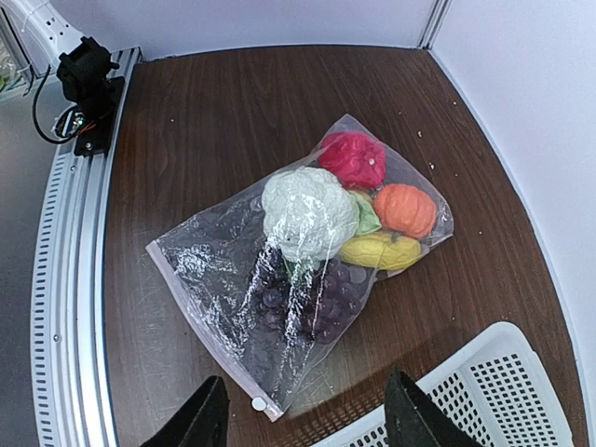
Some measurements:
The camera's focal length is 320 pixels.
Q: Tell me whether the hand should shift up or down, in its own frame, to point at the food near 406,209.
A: down
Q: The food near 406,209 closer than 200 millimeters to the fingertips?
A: no
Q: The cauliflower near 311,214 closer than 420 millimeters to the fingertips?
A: yes
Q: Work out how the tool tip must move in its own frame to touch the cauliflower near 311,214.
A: right: 7 millimeters; down: 37 millimeters; forward: 238 millimeters
